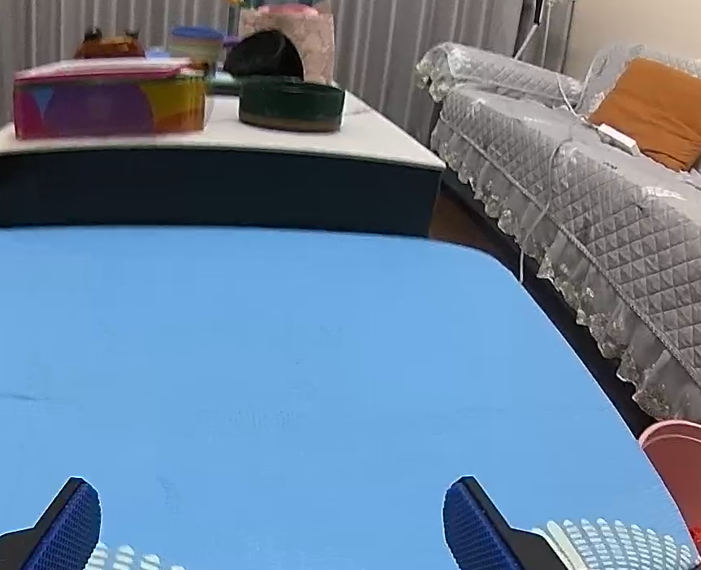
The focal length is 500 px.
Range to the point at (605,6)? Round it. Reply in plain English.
It's 196 cm away.

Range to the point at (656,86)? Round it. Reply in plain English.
It's 144 cm away.

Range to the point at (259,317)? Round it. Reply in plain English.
It's 42 cm away.

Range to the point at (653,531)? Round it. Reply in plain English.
It's 27 cm away.

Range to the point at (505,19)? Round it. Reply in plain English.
It's 226 cm away.

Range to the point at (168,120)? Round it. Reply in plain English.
It's 54 cm away.

